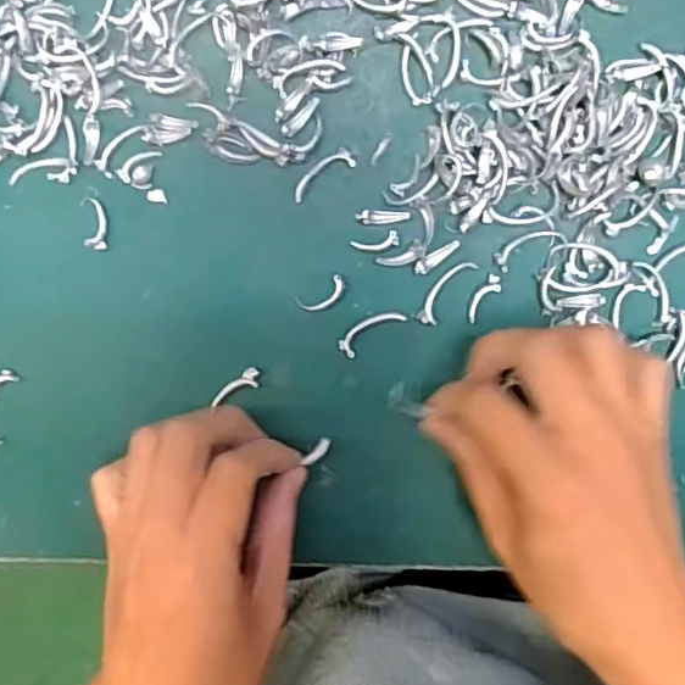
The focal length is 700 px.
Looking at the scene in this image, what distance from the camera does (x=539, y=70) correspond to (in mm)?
294

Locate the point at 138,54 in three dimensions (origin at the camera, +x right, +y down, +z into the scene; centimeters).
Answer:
(-8.5, -12.0, 28.3)

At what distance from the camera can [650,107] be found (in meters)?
0.30

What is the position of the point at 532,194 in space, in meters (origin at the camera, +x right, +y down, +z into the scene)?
(0.079, -0.063, 0.298)

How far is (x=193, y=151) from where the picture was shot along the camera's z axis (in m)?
0.29

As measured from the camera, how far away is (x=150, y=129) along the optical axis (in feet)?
0.93

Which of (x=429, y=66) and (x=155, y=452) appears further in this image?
(x=429, y=66)

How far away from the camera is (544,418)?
25.1 centimetres

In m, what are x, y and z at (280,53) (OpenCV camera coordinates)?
(-0.026, -0.121, 0.289)

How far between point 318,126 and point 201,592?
188 mm

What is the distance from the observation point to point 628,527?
23.8cm

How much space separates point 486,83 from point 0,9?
0.669 feet

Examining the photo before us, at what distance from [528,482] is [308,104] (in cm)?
17.3

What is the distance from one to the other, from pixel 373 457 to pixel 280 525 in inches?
2.06

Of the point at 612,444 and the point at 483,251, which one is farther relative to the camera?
the point at 483,251

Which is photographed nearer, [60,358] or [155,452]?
[155,452]

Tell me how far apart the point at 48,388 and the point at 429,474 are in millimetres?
166

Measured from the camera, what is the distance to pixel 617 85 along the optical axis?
0.30 m

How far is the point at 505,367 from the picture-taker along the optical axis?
0.26m

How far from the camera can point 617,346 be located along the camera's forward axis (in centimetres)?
25.8

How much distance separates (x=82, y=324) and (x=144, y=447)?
0.07m
